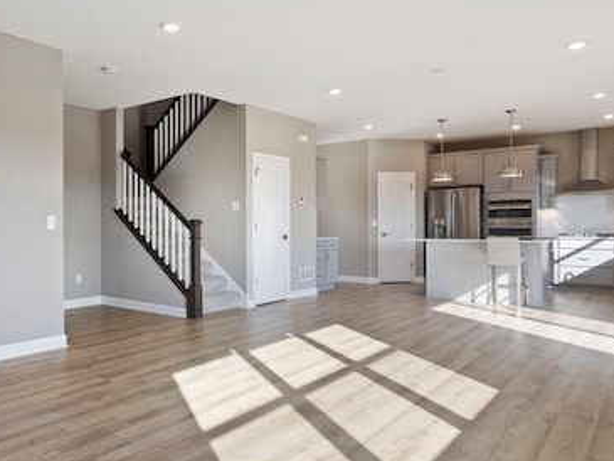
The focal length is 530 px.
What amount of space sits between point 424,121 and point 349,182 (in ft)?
7.01

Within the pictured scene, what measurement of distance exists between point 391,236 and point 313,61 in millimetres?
5467

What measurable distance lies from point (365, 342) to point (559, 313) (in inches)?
124

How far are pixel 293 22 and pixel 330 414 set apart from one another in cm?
296

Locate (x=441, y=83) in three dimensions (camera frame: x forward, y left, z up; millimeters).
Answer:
(6376, -1492, 1688)

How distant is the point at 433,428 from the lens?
3.01 m

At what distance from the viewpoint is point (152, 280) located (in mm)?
6530

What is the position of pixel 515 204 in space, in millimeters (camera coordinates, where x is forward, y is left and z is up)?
(10043, -3595, 458)

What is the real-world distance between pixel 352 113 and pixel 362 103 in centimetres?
62

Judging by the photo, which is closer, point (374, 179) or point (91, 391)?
point (91, 391)

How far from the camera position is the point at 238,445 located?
2.65m

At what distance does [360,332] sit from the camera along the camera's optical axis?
217 inches

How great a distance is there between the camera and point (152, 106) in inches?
334

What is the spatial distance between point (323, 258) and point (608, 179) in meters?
5.05

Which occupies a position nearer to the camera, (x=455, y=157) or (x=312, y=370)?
(x=312, y=370)

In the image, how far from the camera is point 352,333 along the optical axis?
5.41 metres

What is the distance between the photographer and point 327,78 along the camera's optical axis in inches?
233

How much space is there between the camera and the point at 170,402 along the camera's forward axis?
3.20m

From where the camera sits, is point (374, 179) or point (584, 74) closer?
point (584, 74)

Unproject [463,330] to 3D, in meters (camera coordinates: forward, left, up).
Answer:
(5.73, -1.56, -1.03)

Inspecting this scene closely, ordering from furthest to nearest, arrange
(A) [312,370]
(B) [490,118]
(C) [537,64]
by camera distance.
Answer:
(B) [490,118] > (C) [537,64] > (A) [312,370]

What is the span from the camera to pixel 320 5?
12.9 feet

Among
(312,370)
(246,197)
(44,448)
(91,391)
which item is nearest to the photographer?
(44,448)
